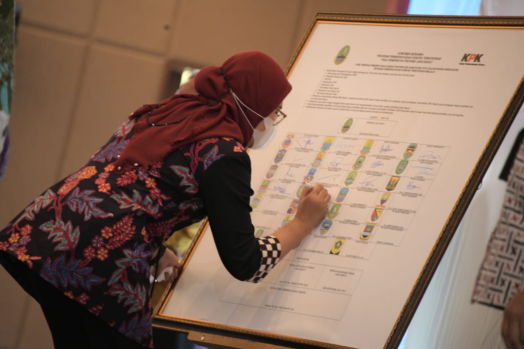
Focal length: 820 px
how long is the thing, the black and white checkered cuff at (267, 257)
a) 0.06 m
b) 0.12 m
b
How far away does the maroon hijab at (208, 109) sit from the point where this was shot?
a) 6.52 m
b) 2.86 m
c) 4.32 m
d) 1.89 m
d
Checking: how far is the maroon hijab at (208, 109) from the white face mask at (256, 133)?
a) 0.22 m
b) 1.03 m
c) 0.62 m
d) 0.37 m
a
